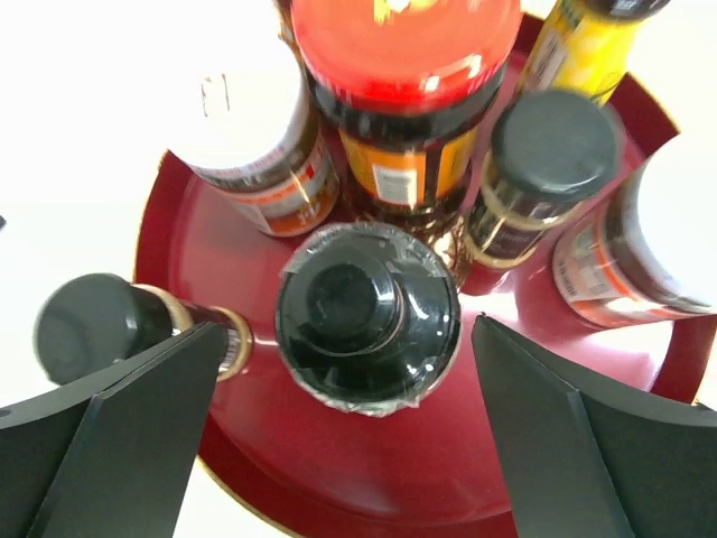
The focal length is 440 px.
How far do the fingertips need to slide left or right to match up with the red-capped jar at (407, 73)? Answer in a sentence. The off-center distance of the red-capped jar at (407, 73) from the gripper centerline is 1.8 cm right.
Which way should I jog the tool to line it up with the white-lidded jar at (244, 129), left or right? Answer in a sentence. With the gripper as reference, the white-lidded jar at (244, 129) sits to the left.
Tell me the sideways offset of the small black-capped bottle at (370, 308) relative to the end effector. Answer in a sentence. Centering the tool tip on the small black-capped bottle at (370, 308) calls for a sideways translation of 0.7 cm right.
How far forward, along the gripper's axis, is the red-capped jar at (407, 73) from the tips of the jaws? Answer in a sentence. Moving straight along its axis, the tool tip reaches the level of the red-capped jar at (407, 73) after 3.7 cm.
